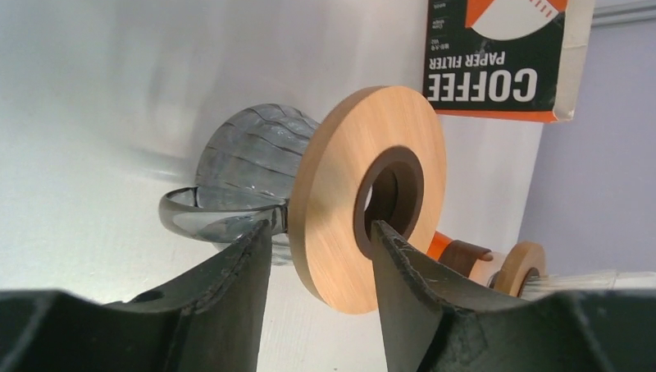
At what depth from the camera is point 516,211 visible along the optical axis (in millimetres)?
693

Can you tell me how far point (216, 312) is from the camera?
7.1 centimetres

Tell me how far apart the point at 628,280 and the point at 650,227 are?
0.546 metres

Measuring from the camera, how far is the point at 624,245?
657 mm

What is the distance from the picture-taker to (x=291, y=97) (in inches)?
10.36

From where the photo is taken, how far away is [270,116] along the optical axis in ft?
0.707

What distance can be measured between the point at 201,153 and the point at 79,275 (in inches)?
3.68

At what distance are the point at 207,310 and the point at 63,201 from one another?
0.156 metres

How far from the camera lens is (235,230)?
153mm

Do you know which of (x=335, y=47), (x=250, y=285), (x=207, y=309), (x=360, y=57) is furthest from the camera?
(x=360, y=57)

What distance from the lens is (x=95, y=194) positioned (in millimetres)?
183

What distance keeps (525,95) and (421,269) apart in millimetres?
278

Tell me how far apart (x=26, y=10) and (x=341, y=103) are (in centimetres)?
14.5

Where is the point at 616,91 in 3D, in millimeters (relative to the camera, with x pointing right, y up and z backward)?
(568, 186, -693)

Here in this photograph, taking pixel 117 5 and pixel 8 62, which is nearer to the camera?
pixel 8 62

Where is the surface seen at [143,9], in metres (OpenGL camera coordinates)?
(-0.098, 0.094, -0.184)

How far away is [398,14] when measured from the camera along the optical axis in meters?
0.335

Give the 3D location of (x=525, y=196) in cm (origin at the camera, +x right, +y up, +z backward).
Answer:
(40.1, -2.2, -71.7)

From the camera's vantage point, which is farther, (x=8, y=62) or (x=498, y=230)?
(x=498, y=230)

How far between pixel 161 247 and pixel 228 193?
62 mm

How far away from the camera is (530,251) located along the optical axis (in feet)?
0.917

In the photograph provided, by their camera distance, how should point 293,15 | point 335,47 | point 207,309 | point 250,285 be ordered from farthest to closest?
point 335,47 > point 293,15 > point 250,285 > point 207,309
